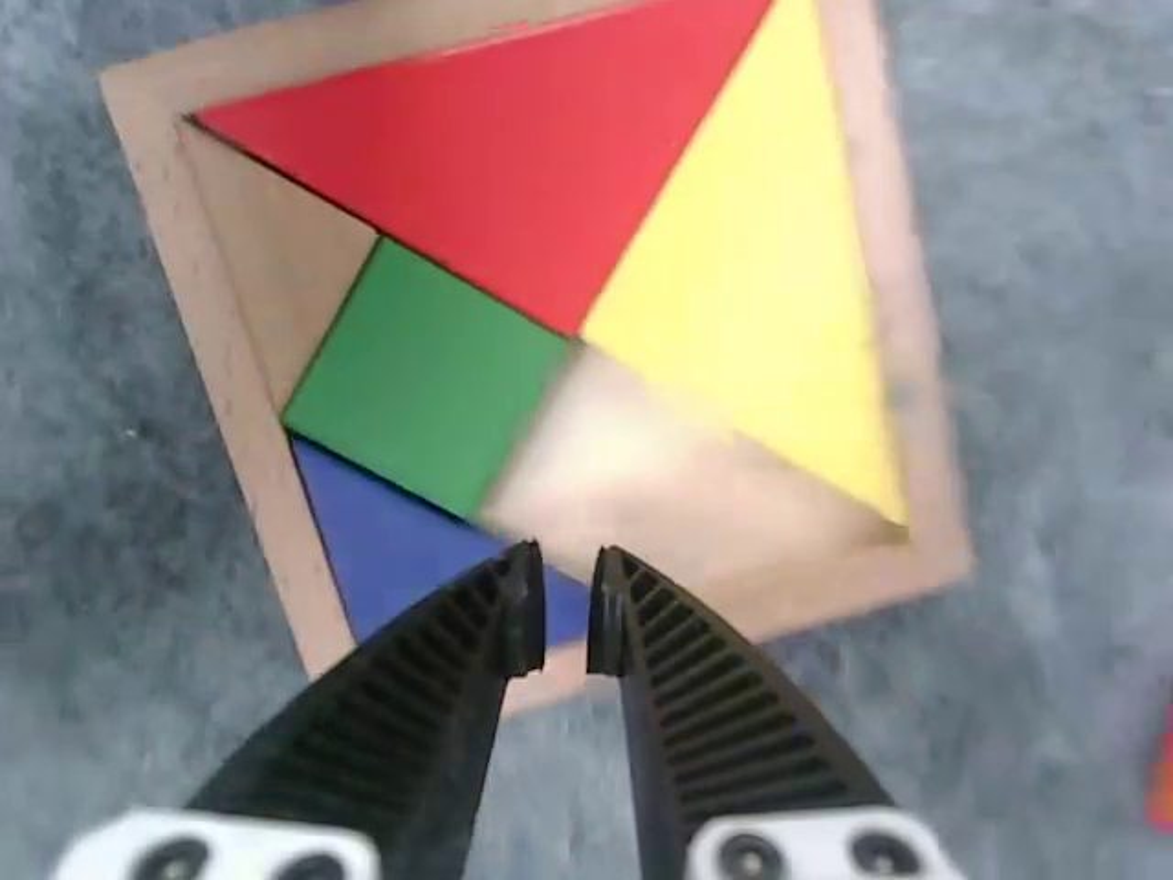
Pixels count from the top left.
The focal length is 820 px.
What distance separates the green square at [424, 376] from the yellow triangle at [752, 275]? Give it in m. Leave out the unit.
0.058
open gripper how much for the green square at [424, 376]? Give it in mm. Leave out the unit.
35
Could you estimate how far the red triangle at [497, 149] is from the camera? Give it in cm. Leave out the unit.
13.2
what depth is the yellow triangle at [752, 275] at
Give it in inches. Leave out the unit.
5.5
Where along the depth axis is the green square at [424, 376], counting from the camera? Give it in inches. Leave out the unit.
5.4
